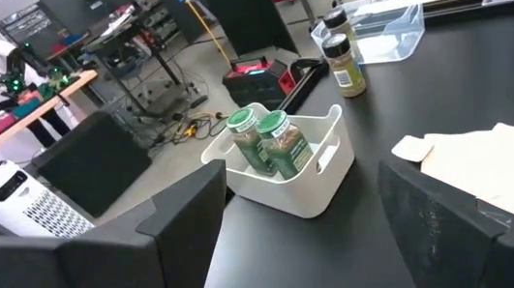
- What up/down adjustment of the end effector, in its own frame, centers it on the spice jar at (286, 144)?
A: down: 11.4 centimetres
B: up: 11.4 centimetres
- A
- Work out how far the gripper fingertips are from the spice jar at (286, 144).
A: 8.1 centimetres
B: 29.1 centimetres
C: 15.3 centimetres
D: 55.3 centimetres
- B
